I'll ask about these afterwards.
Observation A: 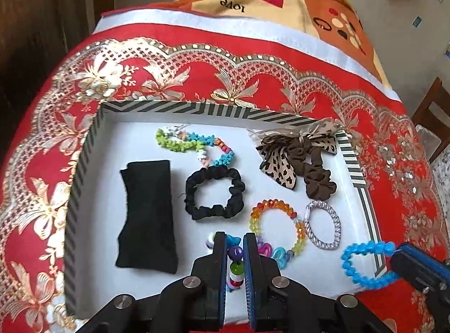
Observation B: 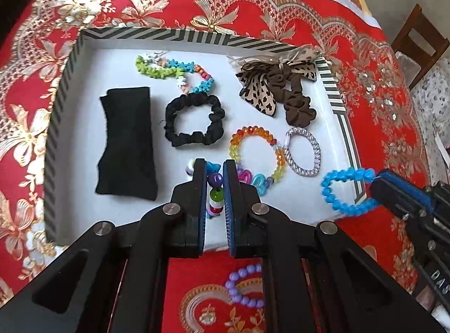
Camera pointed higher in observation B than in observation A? no
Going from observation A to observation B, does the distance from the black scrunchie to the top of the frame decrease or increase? decrease
